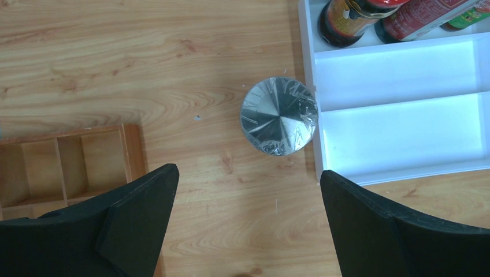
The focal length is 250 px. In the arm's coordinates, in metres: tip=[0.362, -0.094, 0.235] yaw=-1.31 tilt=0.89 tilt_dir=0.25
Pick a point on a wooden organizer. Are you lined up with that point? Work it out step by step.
Wooden organizer: at (63, 167)
Going straight down, the gripper lands at: (247, 156)
Error right in the image ≈ -0.237 m
Error up in the image ≈ -0.016 m
Image right, in the arm's axes = (cos(yaw), sin(yaw)) = (cos(-1.31), sin(-1.31)) = (0.258, -0.966)
Image up, in the arm's axes = (-sin(yaw), cos(yaw)) = (0.966, 0.258)
Move = error right * image right + error up * image up = -0.237 * (0.258, -0.966) + (-0.016) * (0.966, 0.258) = (-0.077, 0.225) m
New position = tip + move = (0.362, -0.094) + (-0.077, 0.225) = (0.285, 0.131) m
Distance to move = sqrt((-0.077)^2 + 0.225^2) = 0.238 m
Lined up (within 0.02 m)? 0.238 >= 0.02, so no
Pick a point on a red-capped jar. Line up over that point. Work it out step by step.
Red-capped jar: at (348, 15)
Going straight down, the gripper lands at: (247, 156)
Error right in the image ≈ 0.110 m
Error up in the image ≈ 0.163 m
Image right, in the arm's axes = (cos(yaw), sin(yaw)) = (cos(-1.31), sin(-1.31)) = (0.258, -0.966)
Image up, in the arm's axes = (-sin(yaw), cos(yaw)) = (0.966, 0.258)
Move = error right * image right + error up * image up = 0.110 * (0.258, -0.966) + 0.163 * (0.966, 0.258) = (0.186, -0.064) m
New position = tip + move = (0.362, -0.094) + (0.186, -0.064) = (0.548, -0.158) m
Distance to move = sqrt(0.186^2 + (-0.064)^2) = 0.197 m
Lined up already (within 0.02 m)? 0.197 >= 0.02, so no
